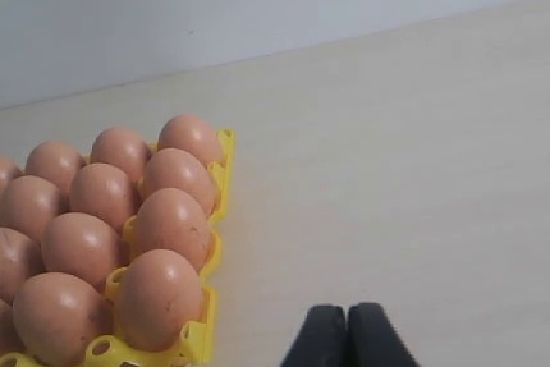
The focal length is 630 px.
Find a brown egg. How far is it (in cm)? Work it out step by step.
Location: (59, 312)
Endpoints: (25, 283), (87, 345)
Apparent span = sqrt((87 - 25)**2 + (345 - 283)**2) = 88 px
True span ~ 4.4 cm
Distance = focal length * true span / apparent span = 630 * 4.4 / 88 = 31.5 cm
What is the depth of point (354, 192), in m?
0.452
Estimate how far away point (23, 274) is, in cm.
35.5
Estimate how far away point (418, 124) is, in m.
0.513
